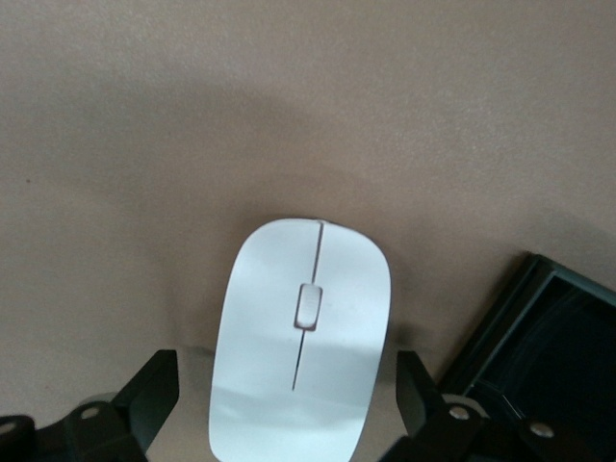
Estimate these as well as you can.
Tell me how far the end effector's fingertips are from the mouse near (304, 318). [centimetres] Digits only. 5.5
